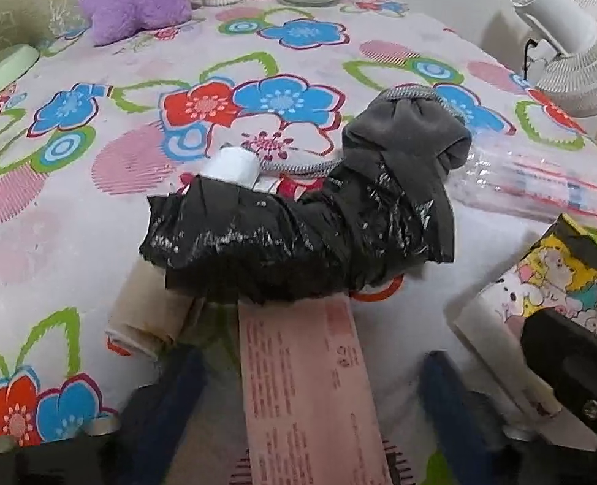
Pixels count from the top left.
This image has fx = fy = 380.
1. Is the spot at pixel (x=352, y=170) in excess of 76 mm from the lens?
yes
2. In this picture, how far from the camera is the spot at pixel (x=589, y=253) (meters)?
approx. 0.122 m
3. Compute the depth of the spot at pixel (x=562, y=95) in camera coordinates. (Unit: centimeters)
approx. 51.1 cm
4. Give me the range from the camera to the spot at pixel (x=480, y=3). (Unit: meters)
approx. 0.569 m
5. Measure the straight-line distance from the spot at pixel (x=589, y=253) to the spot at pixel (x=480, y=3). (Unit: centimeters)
approx. 69.2 cm
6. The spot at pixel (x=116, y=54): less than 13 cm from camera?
no
